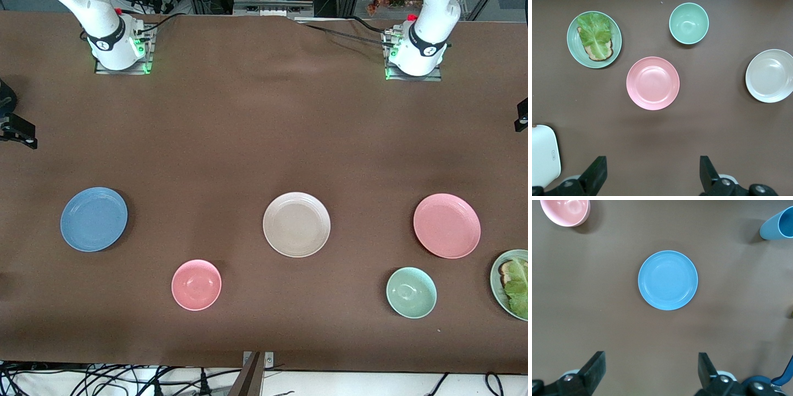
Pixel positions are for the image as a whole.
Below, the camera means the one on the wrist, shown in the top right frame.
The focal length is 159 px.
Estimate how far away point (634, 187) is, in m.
0.67
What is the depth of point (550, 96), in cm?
62.4
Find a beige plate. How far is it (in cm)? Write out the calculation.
Pixel: (769, 75)
Opposite edges: (769, 50), (769, 103)
Span in pixels = 103 - 50 = 53 px
Real span ≈ 19.4 cm
Depth = focal length · real span / span in pixels = 159 · 19.4 / 53 = 58.2 cm
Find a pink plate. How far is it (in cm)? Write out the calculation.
Pixel: (653, 83)
Opposite edges: (653, 56), (653, 110)
Span in pixels = 110 - 56 = 54 px
Real span ≈ 19.9 cm
Depth = focal length · real span / span in pixels = 159 · 19.9 / 54 = 58.6 cm
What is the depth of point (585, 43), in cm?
57.0
